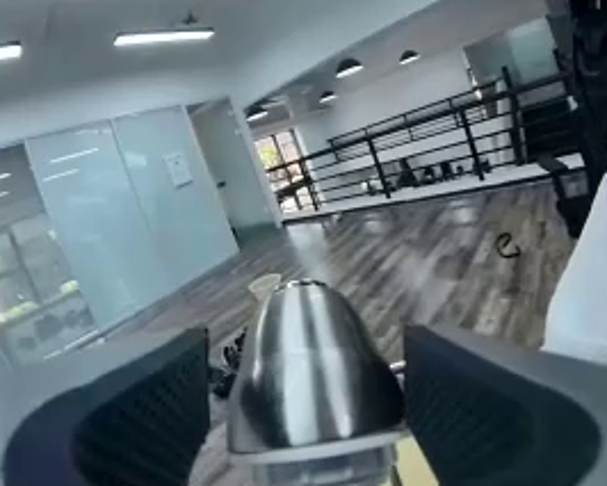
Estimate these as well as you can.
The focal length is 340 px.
Prompt: What's the depth of the point at x=306, y=103 in this frame, in meters? No need to be exact. Answer in a sentence.
Response: From the lens, the point at x=306, y=103 is about 5.7 m away.

Prompt: i need the depth for the point at x=345, y=247
Use meters. No need to be exact. Answer in a sentence.
Response: Seen from the camera, the point at x=345, y=247 lies at a depth of 3.8 m.

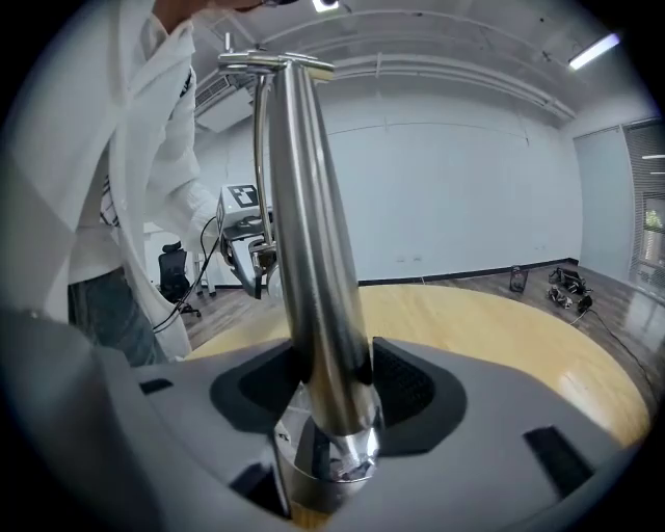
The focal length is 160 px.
Prompt: What's the depth of the point at x=437, y=228 in this frame, in meters? No need to be exact. Answer in a sentence.
Response: From the lens, the point at x=437, y=228 is about 1.8 m away.

Prompt: i need the depth for the point at x=454, y=137
Use meters. No need to be exact. Answer in a sentence.
Response: Seen from the camera, the point at x=454, y=137 lies at a depth of 1.4 m.

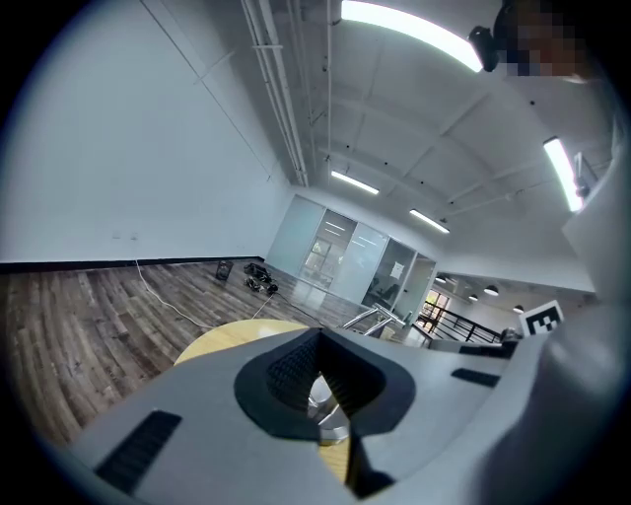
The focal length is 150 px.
Prompt: What's the depth of the point at x=253, y=242 in this frame, in meters? No need to be exact. Answer in a sentence.
Response: From the lens, the point at x=253, y=242 is about 3.7 m away.

Prompt: i need the depth for the point at x=418, y=192
Use meters. No need to be exact. Answer in a sentence.
Response: Seen from the camera, the point at x=418, y=192 lies at a depth of 3.3 m.

